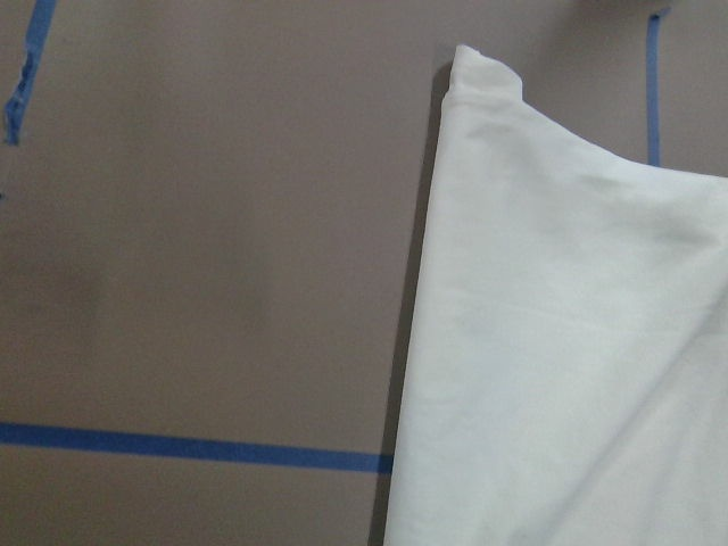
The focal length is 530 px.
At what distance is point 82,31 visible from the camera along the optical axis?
28.9 cm

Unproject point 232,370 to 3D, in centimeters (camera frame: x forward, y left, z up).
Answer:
(27.5, 6.8, -4.9)

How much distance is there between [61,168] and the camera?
27.3cm

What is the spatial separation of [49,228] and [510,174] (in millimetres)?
266

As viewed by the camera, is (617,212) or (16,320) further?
(617,212)

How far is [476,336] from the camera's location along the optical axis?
31.2 cm

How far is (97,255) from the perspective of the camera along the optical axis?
10.60 inches

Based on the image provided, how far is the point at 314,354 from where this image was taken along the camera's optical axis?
287mm

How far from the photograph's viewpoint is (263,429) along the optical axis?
273 mm

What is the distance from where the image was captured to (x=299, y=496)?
0.27 meters

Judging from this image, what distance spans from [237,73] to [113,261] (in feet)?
0.42

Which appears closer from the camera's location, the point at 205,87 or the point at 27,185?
the point at 27,185

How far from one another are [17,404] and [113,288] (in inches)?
2.67

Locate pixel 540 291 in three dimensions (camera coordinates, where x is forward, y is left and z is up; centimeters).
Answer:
(33.0, -11.0, -1.0)

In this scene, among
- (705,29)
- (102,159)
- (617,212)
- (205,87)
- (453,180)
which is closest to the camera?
(102,159)

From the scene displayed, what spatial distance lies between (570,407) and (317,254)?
6.98 inches

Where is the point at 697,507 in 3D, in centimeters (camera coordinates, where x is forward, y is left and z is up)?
(32.7, -20.7, -14.4)

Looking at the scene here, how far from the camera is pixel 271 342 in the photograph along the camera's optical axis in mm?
282

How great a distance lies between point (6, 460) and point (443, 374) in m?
0.22

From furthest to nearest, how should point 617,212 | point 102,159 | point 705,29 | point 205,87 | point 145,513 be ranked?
point 705,29 → point 617,212 → point 205,87 → point 102,159 → point 145,513

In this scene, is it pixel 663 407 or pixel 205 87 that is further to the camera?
pixel 663 407

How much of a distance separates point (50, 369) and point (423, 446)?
19.3cm

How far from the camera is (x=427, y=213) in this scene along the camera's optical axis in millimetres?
321
